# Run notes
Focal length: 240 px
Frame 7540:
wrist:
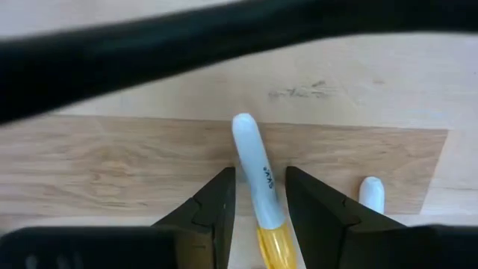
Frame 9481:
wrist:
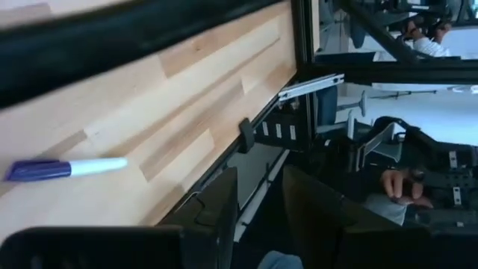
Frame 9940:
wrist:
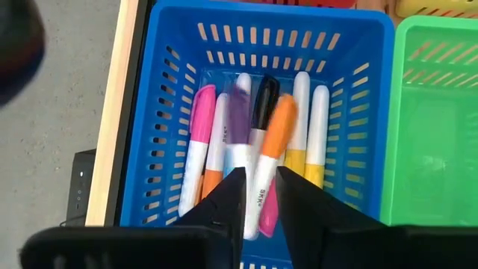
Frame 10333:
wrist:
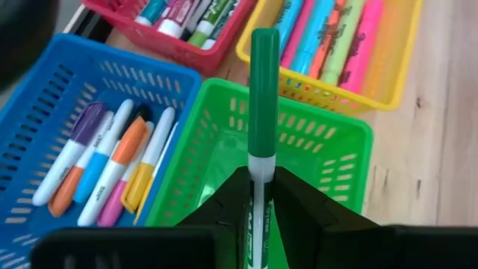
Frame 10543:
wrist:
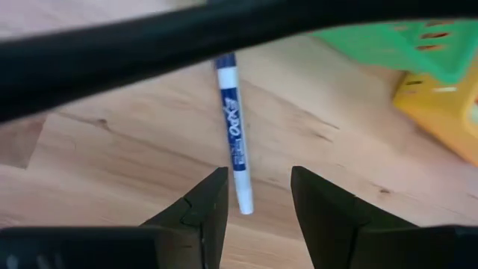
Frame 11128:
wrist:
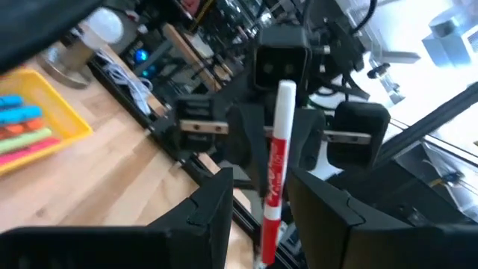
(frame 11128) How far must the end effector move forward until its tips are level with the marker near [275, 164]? 33 millimeters
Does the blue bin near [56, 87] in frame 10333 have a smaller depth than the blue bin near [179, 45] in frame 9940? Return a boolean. false
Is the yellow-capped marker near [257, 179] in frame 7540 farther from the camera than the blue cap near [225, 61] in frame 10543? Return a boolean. false
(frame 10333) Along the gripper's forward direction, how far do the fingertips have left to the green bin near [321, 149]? 77 millimeters
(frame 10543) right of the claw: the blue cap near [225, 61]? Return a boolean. false
